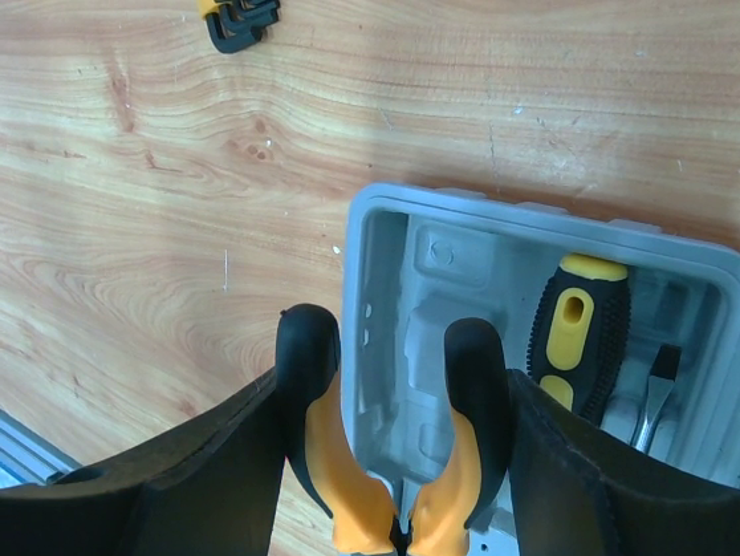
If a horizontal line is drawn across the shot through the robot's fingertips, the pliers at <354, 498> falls below it.
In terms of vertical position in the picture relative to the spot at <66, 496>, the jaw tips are further up.
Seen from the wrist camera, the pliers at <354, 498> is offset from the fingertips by 1 centimeter left.
